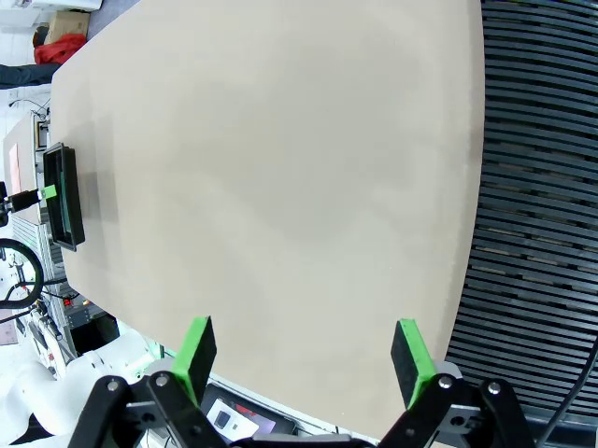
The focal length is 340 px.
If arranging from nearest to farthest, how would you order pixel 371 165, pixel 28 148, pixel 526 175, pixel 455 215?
pixel 526 175, pixel 455 215, pixel 371 165, pixel 28 148

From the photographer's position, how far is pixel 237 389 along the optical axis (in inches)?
26.57

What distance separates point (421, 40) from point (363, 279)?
0.221 meters

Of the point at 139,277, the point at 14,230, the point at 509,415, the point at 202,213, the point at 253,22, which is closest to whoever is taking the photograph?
the point at 509,415

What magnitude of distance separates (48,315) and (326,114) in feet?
6.757

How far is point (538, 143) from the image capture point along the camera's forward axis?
7.27 inches

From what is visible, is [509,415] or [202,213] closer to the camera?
[509,415]

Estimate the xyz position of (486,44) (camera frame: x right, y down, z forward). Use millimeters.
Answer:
(136, -137, 187)

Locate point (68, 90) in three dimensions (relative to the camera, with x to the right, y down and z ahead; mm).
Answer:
(-533, -332, 589)

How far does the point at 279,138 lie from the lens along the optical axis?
1.066 feet

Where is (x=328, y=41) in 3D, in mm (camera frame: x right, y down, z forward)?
(27, -178, 273)

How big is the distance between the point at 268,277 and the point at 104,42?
0.539 metres

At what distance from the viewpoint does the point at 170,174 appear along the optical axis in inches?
16.82

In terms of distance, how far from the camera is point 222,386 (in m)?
0.704

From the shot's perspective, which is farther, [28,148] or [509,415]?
[28,148]

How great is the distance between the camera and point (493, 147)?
0.204 meters

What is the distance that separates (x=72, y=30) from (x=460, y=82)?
3049mm

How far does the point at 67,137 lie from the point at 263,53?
23.10 inches

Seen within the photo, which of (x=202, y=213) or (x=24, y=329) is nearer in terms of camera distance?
(x=202, y=213)

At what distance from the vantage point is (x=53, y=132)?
2.212 feet

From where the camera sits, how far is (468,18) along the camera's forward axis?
8.03 inches

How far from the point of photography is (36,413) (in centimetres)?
51.4

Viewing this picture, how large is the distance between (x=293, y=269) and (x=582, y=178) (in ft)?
0.926
